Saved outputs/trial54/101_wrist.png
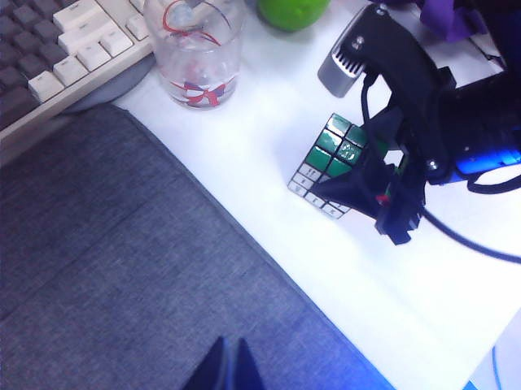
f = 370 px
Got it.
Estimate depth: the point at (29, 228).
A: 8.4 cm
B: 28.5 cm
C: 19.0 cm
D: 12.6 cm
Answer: B
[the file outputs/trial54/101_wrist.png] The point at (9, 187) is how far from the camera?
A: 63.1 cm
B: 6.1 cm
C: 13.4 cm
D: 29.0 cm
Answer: D
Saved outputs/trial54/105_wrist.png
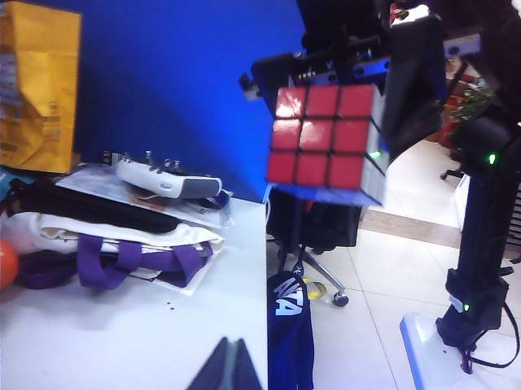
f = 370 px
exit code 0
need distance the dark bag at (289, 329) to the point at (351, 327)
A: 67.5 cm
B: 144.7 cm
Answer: A
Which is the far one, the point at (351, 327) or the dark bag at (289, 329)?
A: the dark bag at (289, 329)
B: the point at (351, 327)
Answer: B
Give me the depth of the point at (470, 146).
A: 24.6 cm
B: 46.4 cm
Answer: B
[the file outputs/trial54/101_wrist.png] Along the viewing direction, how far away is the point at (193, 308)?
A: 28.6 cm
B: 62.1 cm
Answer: A
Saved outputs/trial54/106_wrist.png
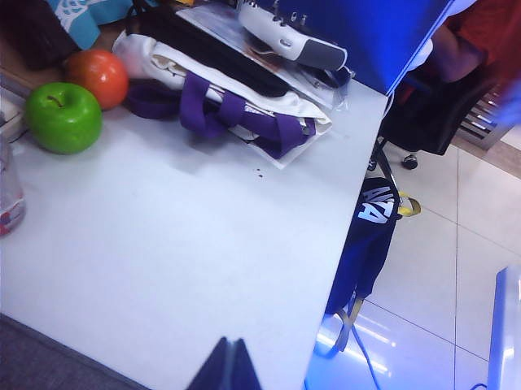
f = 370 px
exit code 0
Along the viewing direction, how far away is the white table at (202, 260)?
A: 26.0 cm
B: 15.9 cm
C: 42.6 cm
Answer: C
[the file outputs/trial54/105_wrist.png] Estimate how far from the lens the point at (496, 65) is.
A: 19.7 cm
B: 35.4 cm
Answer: B
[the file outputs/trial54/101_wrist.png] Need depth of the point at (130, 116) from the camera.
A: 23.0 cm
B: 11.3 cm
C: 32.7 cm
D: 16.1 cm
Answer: C
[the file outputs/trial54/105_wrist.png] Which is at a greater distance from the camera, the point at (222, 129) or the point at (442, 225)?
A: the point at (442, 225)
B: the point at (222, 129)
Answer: A
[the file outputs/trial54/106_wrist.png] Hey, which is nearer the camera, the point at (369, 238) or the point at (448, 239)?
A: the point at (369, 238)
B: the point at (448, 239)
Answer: A
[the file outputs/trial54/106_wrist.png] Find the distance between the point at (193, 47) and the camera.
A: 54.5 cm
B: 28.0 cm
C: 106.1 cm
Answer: A
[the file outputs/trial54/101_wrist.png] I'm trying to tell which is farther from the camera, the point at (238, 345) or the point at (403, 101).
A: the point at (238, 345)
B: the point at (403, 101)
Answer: A
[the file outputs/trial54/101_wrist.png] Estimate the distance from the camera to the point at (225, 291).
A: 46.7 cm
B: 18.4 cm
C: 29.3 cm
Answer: C
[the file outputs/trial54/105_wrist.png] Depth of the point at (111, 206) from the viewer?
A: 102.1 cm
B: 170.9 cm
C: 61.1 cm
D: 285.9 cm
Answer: C
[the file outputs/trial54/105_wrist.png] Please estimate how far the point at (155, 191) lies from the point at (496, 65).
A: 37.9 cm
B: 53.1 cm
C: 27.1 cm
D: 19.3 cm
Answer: B
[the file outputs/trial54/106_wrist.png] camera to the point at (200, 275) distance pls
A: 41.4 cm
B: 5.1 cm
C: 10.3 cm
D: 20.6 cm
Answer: A
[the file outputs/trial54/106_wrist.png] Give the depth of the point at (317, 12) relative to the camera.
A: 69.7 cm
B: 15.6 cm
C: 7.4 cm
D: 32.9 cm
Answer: A
